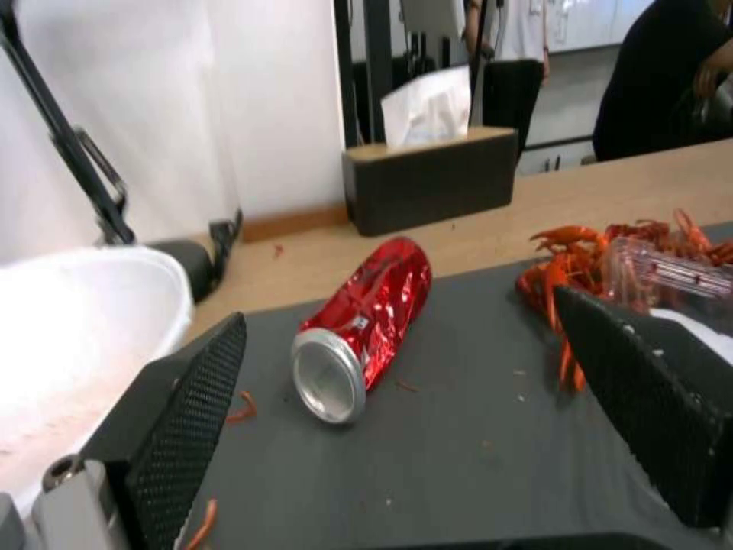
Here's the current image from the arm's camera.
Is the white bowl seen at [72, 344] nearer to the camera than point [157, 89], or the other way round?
Pretty sure it's the white bowl seen at [72, 344].
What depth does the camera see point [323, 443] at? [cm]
24.5 centimetres from the camera.
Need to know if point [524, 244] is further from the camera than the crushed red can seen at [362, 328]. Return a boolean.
True
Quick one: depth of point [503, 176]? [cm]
Around 51.8 centimetres.
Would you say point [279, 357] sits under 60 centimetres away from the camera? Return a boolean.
True
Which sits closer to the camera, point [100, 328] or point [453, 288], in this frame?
Point [100, 328] sits closer.
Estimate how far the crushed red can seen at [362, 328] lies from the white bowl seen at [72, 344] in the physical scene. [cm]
Estimated: 21.3 centimetres.
